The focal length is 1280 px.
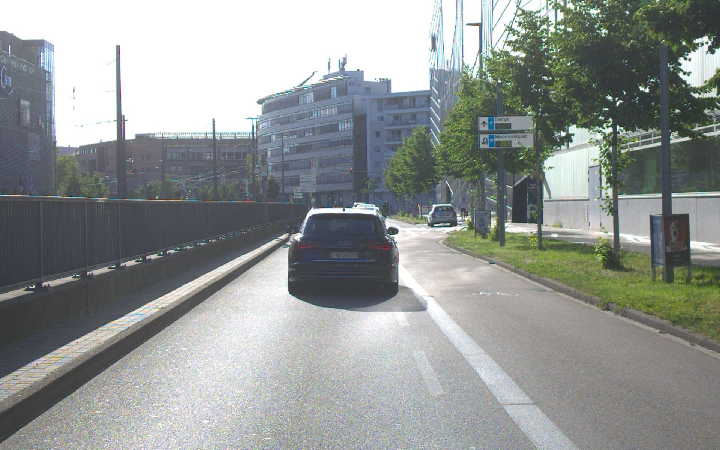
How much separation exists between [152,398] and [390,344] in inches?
174

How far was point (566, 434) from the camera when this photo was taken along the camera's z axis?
859 cm

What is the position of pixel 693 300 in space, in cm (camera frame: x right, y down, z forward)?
(482, 115, 1845)

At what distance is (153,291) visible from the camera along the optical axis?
19.9m

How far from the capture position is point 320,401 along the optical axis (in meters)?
9.94

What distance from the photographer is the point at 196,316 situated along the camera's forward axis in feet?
56.8

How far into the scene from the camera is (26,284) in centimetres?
1303

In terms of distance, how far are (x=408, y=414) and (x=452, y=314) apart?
8471 millimetres

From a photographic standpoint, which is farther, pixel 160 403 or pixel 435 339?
pixel 435 339

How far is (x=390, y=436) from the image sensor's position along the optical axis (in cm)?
854

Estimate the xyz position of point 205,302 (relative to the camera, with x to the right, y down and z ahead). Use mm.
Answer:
(-2211, 1191, 18708)

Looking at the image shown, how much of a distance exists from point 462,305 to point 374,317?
2.42m

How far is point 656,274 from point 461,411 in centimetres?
1622

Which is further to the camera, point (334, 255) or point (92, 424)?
point (334, 255)

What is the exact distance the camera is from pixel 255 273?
27338 mm

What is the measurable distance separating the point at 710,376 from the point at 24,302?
260 inches

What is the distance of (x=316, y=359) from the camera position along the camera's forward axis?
12533 millimetres

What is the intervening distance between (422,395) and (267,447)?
2577 millimetres

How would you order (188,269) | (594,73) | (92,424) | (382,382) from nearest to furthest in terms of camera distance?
(92,424) → (382,382) → (188,269) → (594,73)

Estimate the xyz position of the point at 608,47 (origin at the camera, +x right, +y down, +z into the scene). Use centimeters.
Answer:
(505, -345, 2584)

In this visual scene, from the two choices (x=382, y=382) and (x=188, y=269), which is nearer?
(x=382, y=382)

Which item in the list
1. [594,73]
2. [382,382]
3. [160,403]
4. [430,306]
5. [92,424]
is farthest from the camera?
[594,73]

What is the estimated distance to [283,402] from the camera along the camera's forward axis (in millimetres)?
9923
